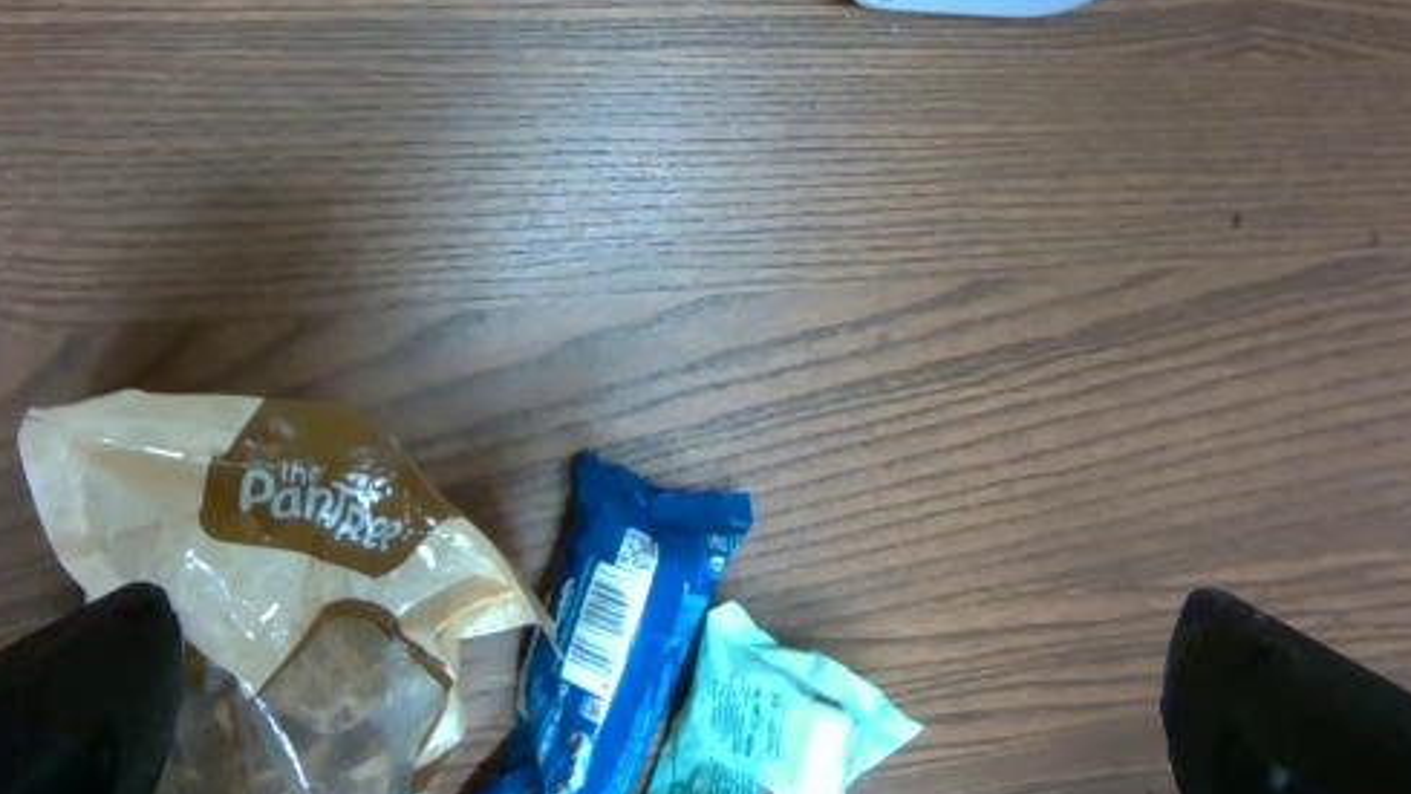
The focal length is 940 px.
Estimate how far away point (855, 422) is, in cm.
33.0
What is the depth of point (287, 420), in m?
0.23
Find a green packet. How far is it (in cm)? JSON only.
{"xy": [789, 726], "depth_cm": 28.6}
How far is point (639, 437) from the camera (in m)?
0.31
